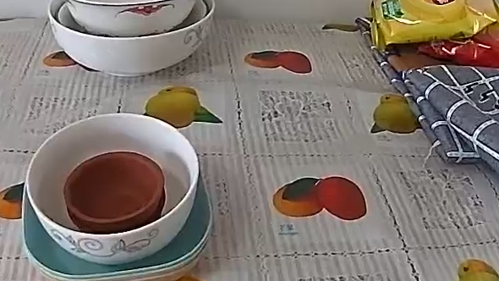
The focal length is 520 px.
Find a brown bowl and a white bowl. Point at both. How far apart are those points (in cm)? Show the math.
Brown bowl: pixel (112, 192), depth ≈ 34.9 cm
White bowl: pixel (97, 134), depth ≈ 38.4 cm
Difference in the image plane ≈ 4.8 cm
Depth difference = 38.4 − 34.9 = 3.5 cm
Straight-line distance = √(difference in the image plane² + depth difference²) = √(4.8² + 3.5²) = 5.9 cm
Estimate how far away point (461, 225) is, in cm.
45.6
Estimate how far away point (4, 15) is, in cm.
64.3
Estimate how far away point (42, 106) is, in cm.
50.2
